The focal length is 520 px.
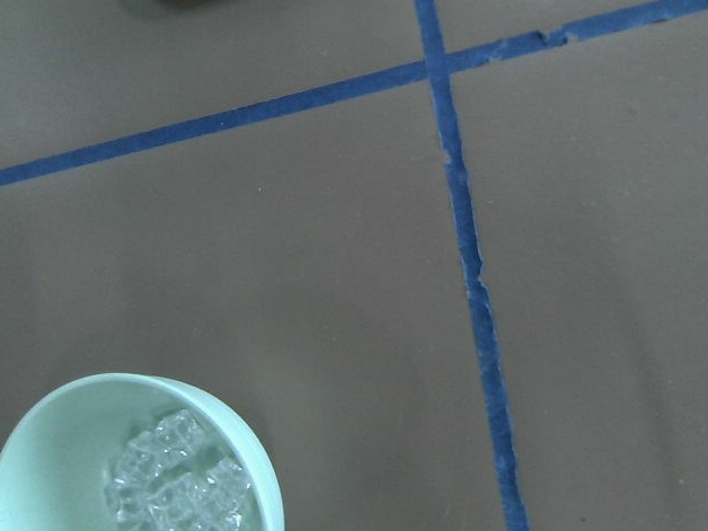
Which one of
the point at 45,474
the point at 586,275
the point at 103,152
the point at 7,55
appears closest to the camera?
the point at 586,275

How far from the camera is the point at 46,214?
30.2 cm

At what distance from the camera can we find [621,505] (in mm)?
221

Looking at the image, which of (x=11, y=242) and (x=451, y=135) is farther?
(x=11, y=242)

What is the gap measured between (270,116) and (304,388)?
0.460ft

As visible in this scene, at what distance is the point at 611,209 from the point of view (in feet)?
0.751

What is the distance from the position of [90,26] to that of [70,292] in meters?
0.154

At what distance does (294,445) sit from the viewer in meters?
0.258

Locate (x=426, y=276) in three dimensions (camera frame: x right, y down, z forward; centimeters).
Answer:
(3.4, 0.5, 24.7)

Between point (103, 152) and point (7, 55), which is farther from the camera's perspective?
point (7, 55)

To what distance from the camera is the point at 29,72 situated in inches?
12.23

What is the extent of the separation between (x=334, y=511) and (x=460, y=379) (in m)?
0.089

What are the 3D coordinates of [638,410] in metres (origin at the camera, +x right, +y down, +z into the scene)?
(0.122, 0.062, 0.222)

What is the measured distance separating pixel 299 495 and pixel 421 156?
0.576 ft

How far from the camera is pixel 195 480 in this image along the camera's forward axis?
0.260 m

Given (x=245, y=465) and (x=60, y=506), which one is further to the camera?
(x=60, y=506)

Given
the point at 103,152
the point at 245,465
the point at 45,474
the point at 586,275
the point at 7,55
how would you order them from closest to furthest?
1. the point at 245,465
2. the point at 586,275
3. the point at 45,474
4. the point at 103,152
5. the point at 7,55

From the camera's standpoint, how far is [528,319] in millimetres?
235

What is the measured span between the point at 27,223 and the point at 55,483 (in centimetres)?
14.6

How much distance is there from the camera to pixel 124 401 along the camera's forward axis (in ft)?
0.846

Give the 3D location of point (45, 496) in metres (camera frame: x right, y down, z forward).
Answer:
(-0.151, 0.113, 0.256)

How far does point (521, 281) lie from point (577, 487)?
0.092 metres

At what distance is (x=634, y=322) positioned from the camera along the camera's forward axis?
8.83 inches
